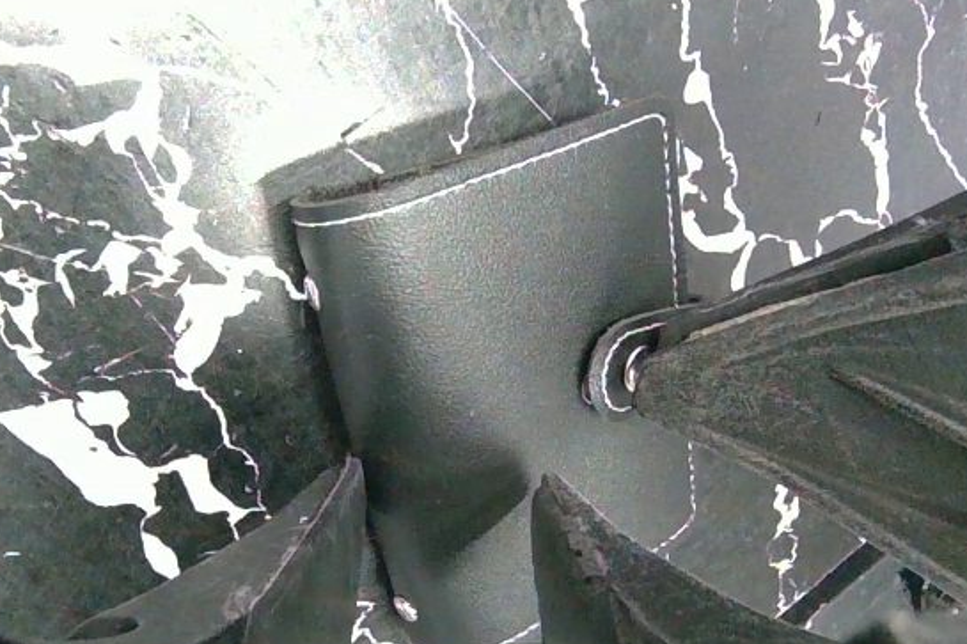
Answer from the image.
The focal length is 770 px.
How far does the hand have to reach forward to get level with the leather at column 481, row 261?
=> 0.020 m.
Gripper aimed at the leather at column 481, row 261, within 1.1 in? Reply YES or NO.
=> NO.
